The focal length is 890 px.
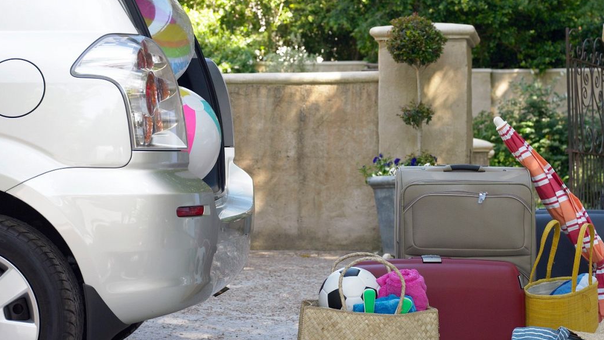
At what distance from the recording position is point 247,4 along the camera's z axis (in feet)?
60.8

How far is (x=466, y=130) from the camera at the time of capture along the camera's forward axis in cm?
753

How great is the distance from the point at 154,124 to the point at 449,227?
149 centimetres

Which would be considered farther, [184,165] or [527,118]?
[527,118]

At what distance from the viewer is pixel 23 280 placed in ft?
9.28

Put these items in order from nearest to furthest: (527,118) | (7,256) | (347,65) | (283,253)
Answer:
1. (7,256)
2. (283,253)
3. (527,118)
4. (347,65)

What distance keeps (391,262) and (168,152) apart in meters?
1.11

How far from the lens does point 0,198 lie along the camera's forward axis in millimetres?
3042

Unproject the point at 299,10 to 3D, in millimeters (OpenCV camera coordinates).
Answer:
(-55, -3340, 18653)

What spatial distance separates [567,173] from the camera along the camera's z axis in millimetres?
12913

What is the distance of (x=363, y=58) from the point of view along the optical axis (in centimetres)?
1915

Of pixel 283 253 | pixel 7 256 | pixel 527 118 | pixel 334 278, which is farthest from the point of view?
pixel 527 118

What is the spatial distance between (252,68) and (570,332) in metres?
11.8

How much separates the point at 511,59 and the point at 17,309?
1586 cm

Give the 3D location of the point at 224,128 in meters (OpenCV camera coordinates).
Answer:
(-0.35, -0.19, 4.04)

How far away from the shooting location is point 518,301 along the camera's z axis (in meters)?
3.50

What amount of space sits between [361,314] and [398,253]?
694 millimetres

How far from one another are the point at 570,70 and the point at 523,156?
4650mm

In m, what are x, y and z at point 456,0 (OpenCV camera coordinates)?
(2.85, -3.13, 16.47)

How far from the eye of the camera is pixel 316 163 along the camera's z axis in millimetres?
7859

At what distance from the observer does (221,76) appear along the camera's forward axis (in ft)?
13.5

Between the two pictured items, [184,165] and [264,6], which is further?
[264,6]
